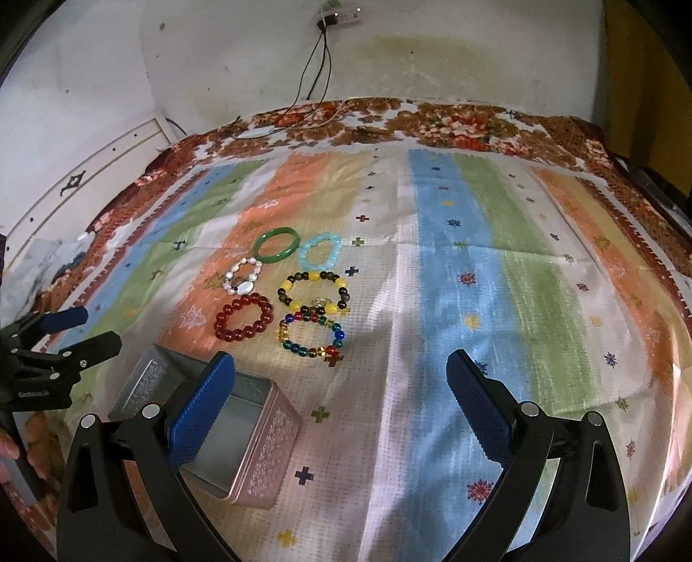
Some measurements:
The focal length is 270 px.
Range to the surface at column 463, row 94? 29.7 inches
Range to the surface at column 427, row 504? 5.5 inches
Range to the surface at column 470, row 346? 9.4 inches
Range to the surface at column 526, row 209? 15.6 inches
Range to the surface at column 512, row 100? 27.5 inches
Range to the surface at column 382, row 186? 18.8 inches
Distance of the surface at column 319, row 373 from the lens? 9.4 inches
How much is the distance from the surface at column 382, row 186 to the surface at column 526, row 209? 11.1 inches
